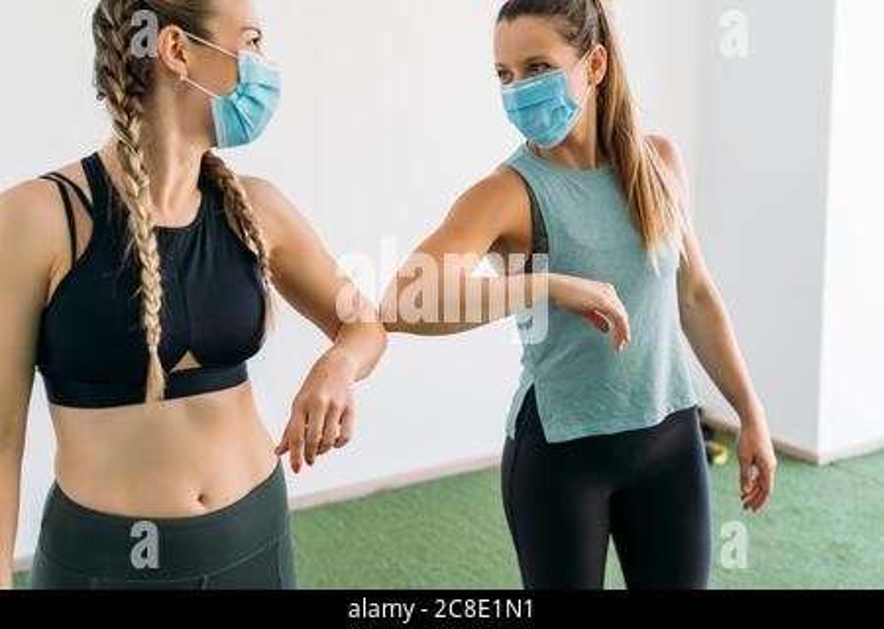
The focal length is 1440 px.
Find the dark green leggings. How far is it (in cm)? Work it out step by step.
Pixel: (167, 547)
Edges: (36, 553), (289, 541)
Size in pixels = sqrt((289 - 36)^2 + (553 - 541)^2) = 253 px
Real size ≈ 31.7 cm
Distance = focal length * real size / size in pixels = 1440 * 31.7 / 253 = 180.4 cm
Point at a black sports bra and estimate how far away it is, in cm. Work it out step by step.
Pixel: (114, 307)
Edges: (38, 354), (254, 258)
Size in pixels = sqrt((254 - 38)^2 + (354 - 258)^2) = 236 px
Real size ≈ 29.2 cm
Distance = focal length * real size / size in pixels = 1440 * 29.2 / 236 = 178.2 cm
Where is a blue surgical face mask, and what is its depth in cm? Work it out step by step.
Pixel: (244, 99)
Edges: (238, 144), (248, 52)
Size in pixels = sqrt((248 - 238)^2 + (144 - 52)^2) = 93 px
Real size ≈ 12.4 cm
Distance = focal length * real size / size in pixels = 1440 * 12.4 / 93 = 192.0 cm
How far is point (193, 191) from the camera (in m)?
1.88
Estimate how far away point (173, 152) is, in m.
1.85
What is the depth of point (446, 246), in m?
2.01
